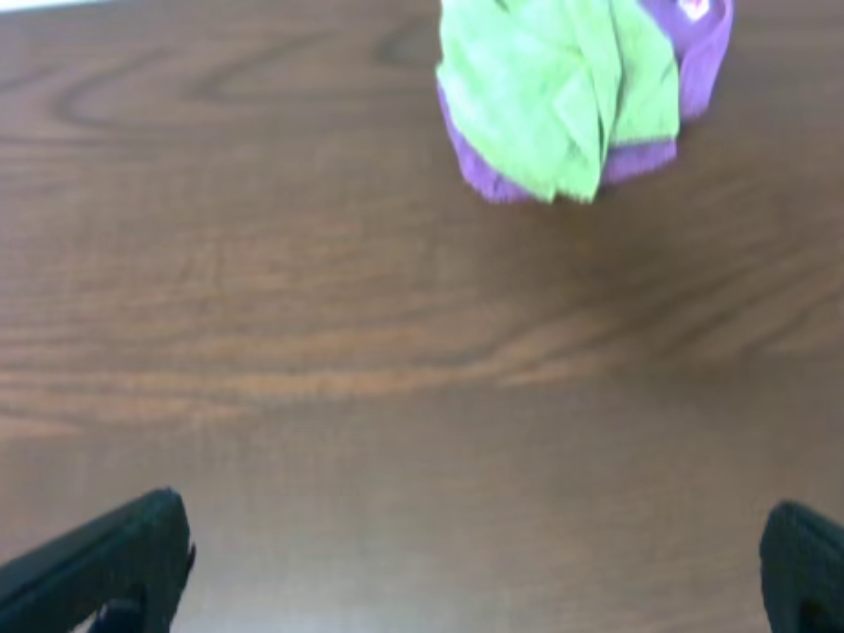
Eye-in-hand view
The horizontal offset in the image from the tool tip to the green cloth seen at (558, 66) is 5.0 cm right.
The green cloth lies ahead of the gripper tips, along the gripper axis, by 31.0 cm.
Aligning the fingers with the green cloth, as seen in the wrist camera, takes a vertical move of 6.6 cm up.
